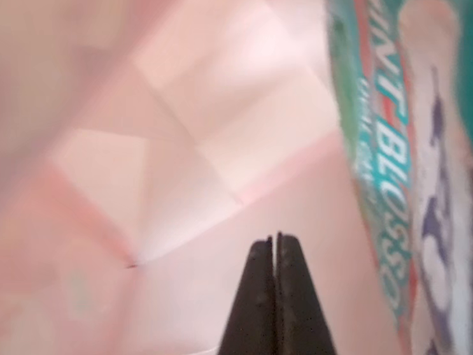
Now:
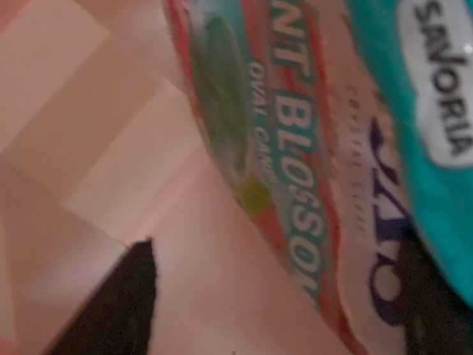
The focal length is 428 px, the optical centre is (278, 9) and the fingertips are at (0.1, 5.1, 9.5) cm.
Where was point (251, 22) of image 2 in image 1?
[362, 39]
